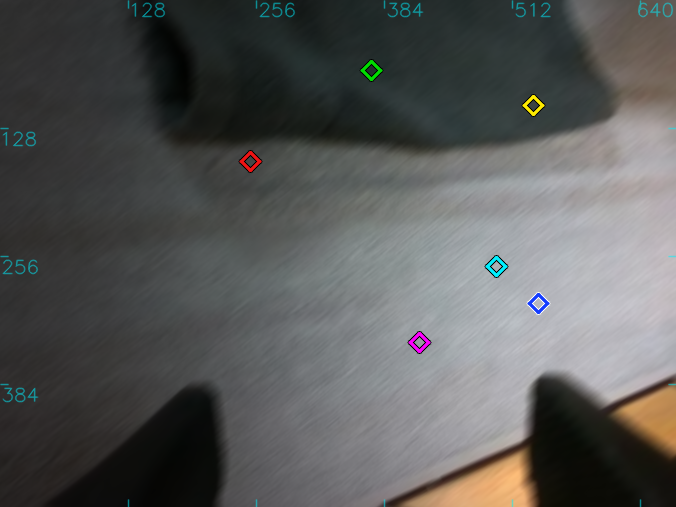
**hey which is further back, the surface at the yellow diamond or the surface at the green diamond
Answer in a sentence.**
That would be the surface at the yellow diamond.

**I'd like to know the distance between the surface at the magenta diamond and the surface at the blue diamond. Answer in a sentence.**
The distance is about 91 millimetres.

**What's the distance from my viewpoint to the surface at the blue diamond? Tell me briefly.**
About 389 millimetres from the camera.

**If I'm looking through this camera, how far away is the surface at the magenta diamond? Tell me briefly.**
Close to 342 millimetres.

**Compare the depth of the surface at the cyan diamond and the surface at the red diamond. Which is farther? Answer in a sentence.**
I think the surface at the cyan diamond.

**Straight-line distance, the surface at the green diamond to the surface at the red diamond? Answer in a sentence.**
It's about 94 millimetres.

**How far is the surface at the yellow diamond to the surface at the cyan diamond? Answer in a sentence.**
That's roughly 116 millimetres.

